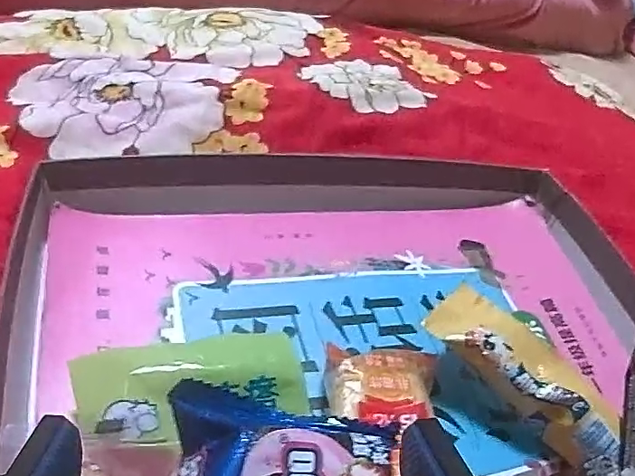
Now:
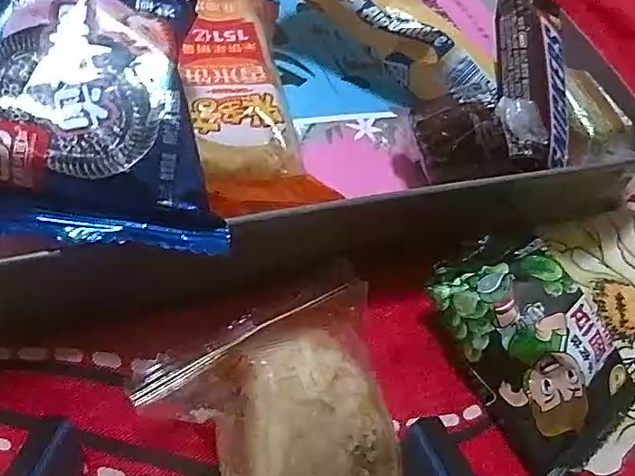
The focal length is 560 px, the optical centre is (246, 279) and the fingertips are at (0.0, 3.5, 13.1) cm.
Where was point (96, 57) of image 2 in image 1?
out of view
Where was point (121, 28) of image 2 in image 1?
out of view
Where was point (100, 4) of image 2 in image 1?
[326, 452]
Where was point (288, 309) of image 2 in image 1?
out of view
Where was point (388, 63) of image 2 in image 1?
[528, 420]
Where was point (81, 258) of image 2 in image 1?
out of view
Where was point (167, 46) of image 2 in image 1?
out of view
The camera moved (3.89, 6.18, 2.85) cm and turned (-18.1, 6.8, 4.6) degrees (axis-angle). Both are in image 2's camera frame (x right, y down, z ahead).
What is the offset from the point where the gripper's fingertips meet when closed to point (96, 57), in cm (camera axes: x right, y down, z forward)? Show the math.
Same point in image 1: out of view, so can't triangulate
Depth by eye ≈ 11.2 cm
Right of the camera ≈ -3.3 cm
Down from the camera ≈ -4.8 cm
From the fingertips = (right, down, depth) - fingertips = (-3.3, -4.8, 11.2) - (0.0, 3.5, 13.1) = (-3.3, -8.3, -1.9) cm
Between the fingers? no
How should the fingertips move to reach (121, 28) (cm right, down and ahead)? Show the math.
Same point in image 1: out of view, so can't triangulate
Depth by eye ≈ 11.4 cm
Right of the camera ≈ -2.8 cm
Down from the camera ≈ -5.6 cm
From the fingertips = (right, down, depth) - fingertips = (-2.8, -5.6, 11.4) - (0.0, 3.5, 13.1) = (-2.8, -9.1, -1.7) cm
Between the fingers? no
